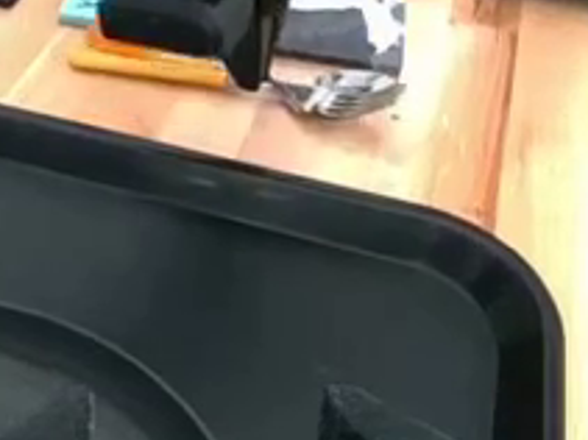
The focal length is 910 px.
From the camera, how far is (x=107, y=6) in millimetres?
350

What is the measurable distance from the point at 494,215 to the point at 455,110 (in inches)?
3.51

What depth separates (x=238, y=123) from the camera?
1.695ft

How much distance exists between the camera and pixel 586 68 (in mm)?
611

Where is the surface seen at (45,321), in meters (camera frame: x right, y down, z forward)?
(-0.101, 0.041, 0.354)

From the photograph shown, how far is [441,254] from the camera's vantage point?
45.0cm

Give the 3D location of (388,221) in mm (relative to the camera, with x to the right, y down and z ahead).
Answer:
(43, 1, 451)

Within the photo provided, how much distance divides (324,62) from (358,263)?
17.1 centimetres

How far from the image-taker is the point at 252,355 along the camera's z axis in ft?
1.306

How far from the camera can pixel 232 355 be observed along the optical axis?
396mm

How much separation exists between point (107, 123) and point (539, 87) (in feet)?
0.873

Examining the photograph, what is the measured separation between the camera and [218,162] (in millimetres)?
460

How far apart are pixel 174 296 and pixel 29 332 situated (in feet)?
0.258

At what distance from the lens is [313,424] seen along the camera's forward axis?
378mm

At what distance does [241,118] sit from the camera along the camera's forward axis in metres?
0.521

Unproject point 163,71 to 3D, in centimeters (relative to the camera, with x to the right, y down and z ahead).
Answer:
(-7.9, -8.8, 53.3)
